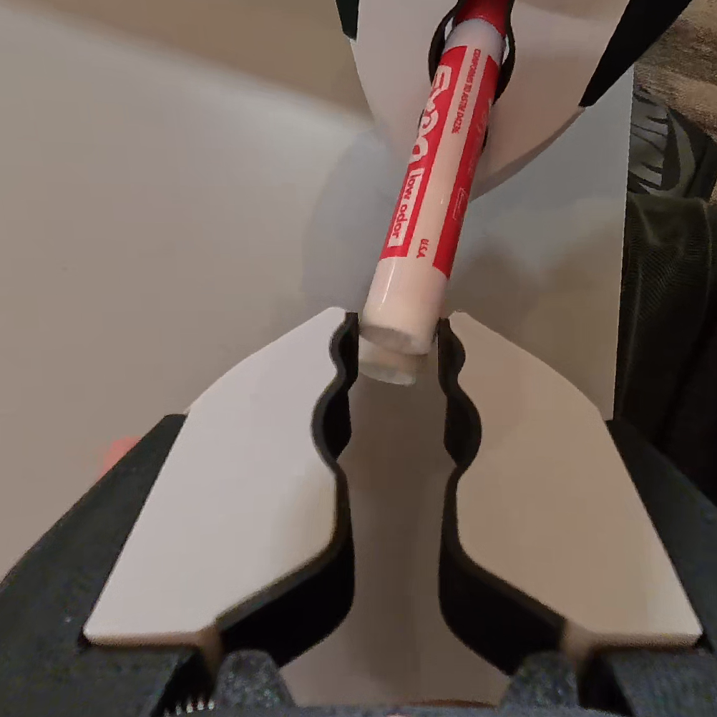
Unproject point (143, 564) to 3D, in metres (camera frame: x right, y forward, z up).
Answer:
(-0.026, 0.073, -0.025)

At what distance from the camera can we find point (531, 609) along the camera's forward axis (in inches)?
2.54

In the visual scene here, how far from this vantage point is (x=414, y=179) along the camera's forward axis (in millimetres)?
140

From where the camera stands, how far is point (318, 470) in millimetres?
85

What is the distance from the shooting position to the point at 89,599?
0.229 ft

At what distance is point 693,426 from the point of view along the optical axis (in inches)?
9.75

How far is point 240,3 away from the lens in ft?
0.854

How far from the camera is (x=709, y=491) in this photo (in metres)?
0.229

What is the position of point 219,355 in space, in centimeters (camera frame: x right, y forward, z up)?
(-4.9, 21.5, 0.1)

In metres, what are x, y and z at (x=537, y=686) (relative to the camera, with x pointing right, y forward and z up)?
(0.018, 0.056, -0.033)

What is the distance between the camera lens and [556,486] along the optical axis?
80 mm

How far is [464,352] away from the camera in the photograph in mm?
111
